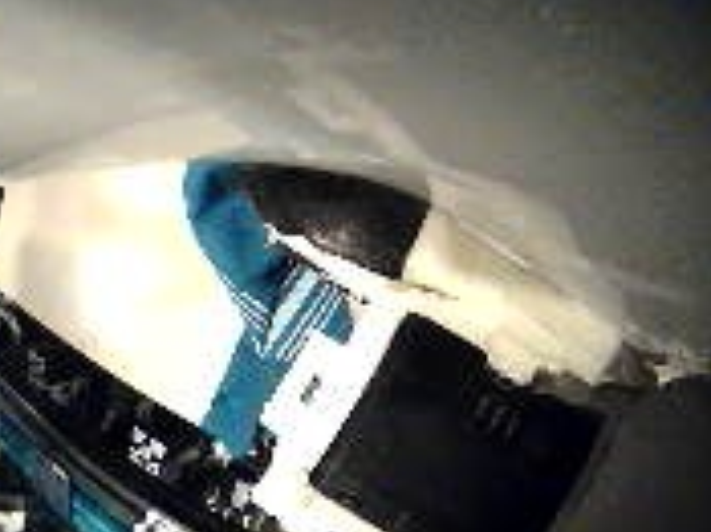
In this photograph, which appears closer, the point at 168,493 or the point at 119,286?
the point at 168,493

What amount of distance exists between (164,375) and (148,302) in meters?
0.087

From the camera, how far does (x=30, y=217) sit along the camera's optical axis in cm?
32.5

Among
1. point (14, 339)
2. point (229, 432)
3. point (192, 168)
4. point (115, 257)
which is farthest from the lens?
point (14, 339)

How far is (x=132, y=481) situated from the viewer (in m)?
0.229

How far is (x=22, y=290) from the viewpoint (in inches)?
12.04

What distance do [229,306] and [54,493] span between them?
378 millimetres

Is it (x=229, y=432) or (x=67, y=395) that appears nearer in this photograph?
(x=229, y=432)

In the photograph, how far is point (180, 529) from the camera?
0.202 meters

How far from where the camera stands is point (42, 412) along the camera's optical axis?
0.236 meters

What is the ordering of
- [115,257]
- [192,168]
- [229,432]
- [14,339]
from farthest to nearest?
1. [14,339]
2. [115,257]
3. [229,432]
4. [192,168]

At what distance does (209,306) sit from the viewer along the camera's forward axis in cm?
28.8

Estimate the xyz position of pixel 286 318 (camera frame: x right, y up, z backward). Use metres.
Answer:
(-0.057, -0.044, -0.252)

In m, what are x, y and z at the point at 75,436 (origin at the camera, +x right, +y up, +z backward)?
(-0.340, -0.212, -0.239)

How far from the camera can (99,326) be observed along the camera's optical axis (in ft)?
0.950

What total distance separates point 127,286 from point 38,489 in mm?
355

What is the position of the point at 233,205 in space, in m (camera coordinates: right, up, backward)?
(-0.095, 0.051, -0.234)

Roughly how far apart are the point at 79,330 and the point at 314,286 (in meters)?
0.332

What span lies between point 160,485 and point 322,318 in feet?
0.901

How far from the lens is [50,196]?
326mm

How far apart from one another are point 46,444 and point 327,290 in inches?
16.51

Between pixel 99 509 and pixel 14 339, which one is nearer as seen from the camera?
pixel 99 509

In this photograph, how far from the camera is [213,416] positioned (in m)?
0.260
